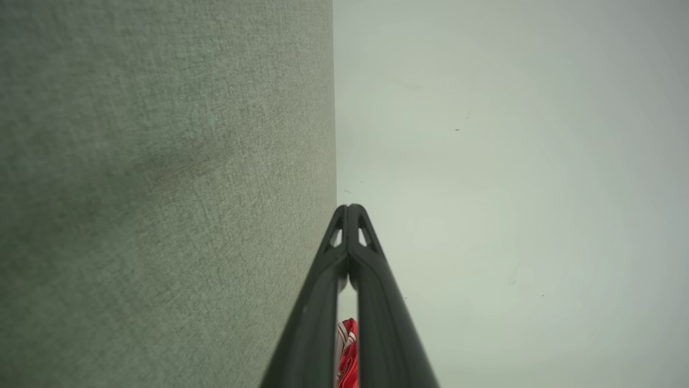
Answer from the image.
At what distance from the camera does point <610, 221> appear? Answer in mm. 433 mm.
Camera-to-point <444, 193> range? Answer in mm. 455 mm.
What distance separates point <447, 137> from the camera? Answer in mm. 430 mm.
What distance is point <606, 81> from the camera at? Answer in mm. 378 mm.
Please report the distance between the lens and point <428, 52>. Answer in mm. 403 mm.
